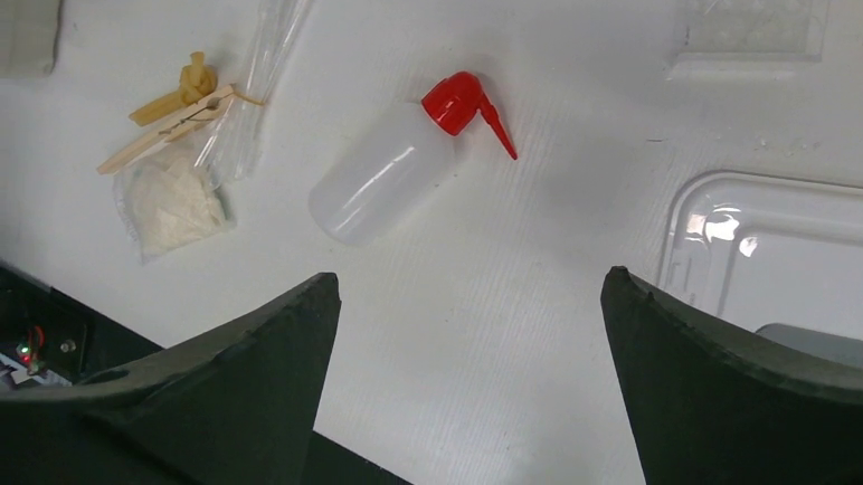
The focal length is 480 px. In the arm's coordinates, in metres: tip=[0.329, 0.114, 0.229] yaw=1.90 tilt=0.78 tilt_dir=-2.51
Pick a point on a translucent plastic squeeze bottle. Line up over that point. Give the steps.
Translucent plastic squeeze bottle: at (396, 163)
Going straight down, the gripper lands at: (554, 204)
Offset right in the picture: about -0.100 m
Offset up in the picture: about 0.030 m
Picture right, in the arm's axes = (cos(yaw), sin(yaw)) = (cos(1.90), sin(1.90)) = (-0.323, 0.946)
Picture up, in the arm's axes = (-sin(yaw), cos(yaw)) = (-0.946, -0.323)
Move = offset right * picture right + offset up * picture up = -0.100 * (-0.323, 0.946) + 0.030 * (-0.946, -0.323) = (0.004, -0.104) m
New position = tip + move = (0.329, 0.114) + (0.004, -0.104) = (0.333, 0.010) m
Length of the move = sqrt(0.004^2 + (-0.104)^2) = 0.104 m
Lined up before the move (within 0.02 m)? 0.104 >= 0.02, so no
